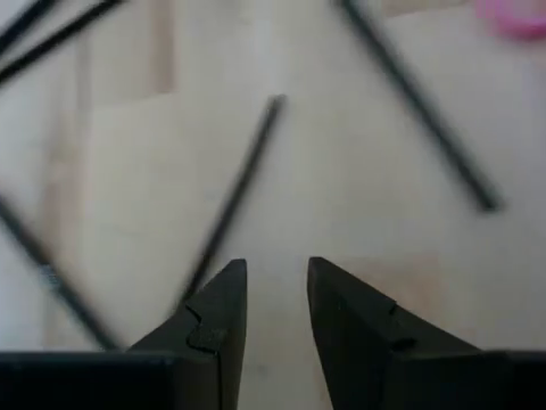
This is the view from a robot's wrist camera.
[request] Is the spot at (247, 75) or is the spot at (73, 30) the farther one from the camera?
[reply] the spot at (73, 30)
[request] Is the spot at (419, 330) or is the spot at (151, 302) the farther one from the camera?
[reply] the spot at (151, 302)
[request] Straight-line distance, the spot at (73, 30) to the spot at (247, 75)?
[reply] 94 millimeters
